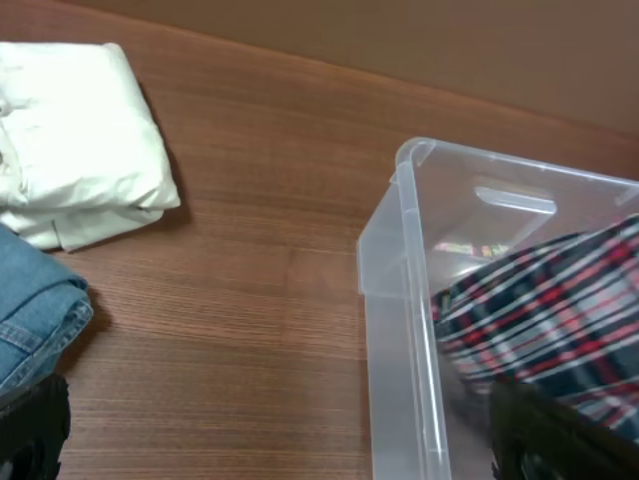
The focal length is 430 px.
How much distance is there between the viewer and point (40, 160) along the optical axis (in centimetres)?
32.4

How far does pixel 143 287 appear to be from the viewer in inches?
14.63

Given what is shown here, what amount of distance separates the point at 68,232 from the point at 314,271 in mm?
228

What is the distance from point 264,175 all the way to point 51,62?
0.736ft

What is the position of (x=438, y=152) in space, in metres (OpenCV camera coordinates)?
(0.097, -0.072, 0.365)

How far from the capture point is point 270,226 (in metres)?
0.439

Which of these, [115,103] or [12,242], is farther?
[115,103]

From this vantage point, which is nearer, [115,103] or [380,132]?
[115,103]

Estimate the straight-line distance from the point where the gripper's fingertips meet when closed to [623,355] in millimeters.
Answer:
276

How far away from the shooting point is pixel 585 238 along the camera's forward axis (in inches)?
12.24

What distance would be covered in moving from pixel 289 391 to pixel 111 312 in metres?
0.167

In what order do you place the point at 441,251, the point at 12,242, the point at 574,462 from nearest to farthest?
the point at 574,462
the point at 12,242
the point at 441,251

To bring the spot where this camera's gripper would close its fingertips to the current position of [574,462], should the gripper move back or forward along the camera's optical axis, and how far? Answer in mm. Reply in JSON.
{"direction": "back", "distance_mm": 23}

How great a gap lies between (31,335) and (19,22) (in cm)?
38.7

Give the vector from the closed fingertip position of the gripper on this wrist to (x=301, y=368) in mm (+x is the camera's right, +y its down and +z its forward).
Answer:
(-7, 80, 290)

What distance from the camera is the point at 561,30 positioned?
534 mm

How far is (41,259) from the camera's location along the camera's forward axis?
0.313 metres

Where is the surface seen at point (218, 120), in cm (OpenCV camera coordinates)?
(-11.3, -13.4, 47.8)

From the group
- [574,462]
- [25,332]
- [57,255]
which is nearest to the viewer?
[574,462]

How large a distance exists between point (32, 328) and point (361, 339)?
27.4 centimetres

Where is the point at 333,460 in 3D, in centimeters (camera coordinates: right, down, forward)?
(1.1, 18.3, 35.9)

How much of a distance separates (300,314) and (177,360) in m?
0.118

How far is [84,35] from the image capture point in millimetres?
476

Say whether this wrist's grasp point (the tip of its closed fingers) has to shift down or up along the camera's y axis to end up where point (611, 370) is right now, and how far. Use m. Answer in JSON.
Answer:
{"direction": "down", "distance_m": 0.048}

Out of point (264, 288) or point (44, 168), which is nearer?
point (44, 168)

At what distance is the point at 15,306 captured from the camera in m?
0.283

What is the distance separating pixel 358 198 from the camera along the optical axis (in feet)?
1.601
